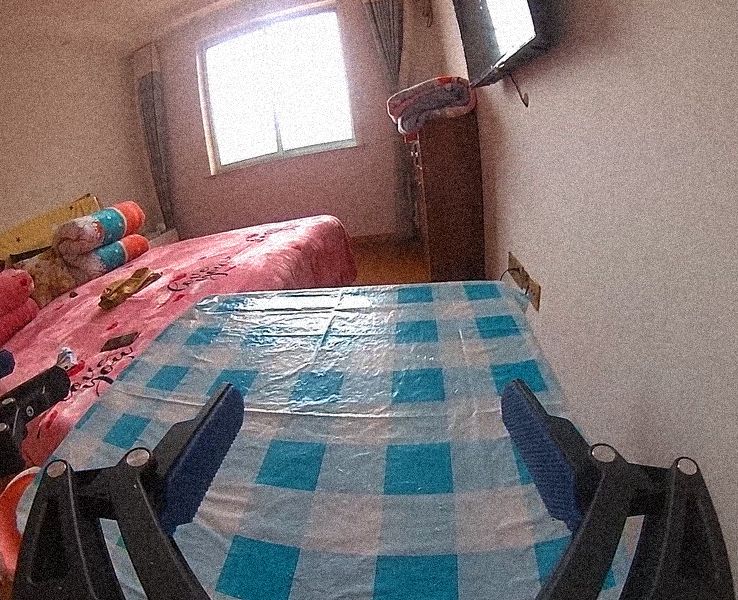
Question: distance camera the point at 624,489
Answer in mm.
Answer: ~50 mm

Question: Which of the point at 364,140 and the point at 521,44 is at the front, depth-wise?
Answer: the point at 521,44

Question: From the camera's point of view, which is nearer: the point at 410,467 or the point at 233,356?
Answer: the point at 410,467

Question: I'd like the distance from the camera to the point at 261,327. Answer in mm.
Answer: ~512 mm

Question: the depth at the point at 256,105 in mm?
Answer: ~2556 mm

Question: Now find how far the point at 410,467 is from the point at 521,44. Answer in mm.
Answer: ~847 mm

